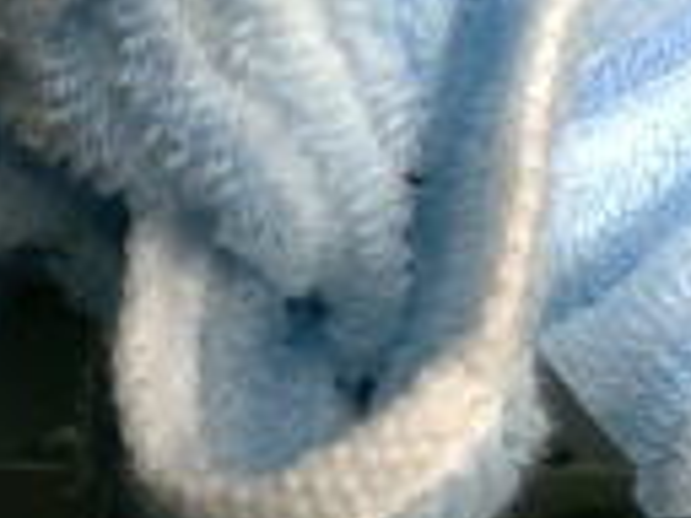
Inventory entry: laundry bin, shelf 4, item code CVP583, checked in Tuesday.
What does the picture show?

A close-up of fluffy, pale blue and white fabric bunched into folds, with a cream woven edge curving across it and a dark surface behind.

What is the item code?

The item code is CVP583.

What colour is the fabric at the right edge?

Light blue and white

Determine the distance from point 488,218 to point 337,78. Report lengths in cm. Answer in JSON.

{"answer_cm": 1.4}

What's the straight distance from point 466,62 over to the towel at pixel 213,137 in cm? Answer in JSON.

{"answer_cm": 2.1}

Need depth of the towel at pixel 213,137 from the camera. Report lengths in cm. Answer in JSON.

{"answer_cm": 7.9}

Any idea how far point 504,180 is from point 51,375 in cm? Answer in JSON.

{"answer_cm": 3.5}

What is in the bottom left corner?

It is a dark surface, too dim to identify clearly.

